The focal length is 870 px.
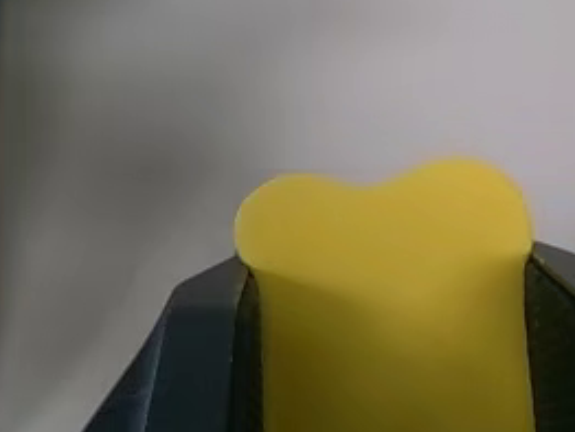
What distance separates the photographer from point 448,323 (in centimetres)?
9.0

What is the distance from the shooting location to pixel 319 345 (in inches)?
3.54

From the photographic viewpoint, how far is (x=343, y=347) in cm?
9.0

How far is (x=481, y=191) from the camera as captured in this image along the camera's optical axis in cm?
9.5

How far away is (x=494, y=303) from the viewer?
0.090 m

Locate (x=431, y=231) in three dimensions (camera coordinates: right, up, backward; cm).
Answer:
(1.5, -0.2, -9.3)

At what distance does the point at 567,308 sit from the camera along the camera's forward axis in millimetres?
78

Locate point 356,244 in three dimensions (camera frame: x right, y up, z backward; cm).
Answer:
(0.7, -0.3, -9.3)

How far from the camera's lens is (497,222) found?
9.4cm

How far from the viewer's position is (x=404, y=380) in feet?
0.292

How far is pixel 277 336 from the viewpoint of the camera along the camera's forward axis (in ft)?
0.296

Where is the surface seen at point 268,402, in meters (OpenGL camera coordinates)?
(-0.002, -0.019, -0.089)
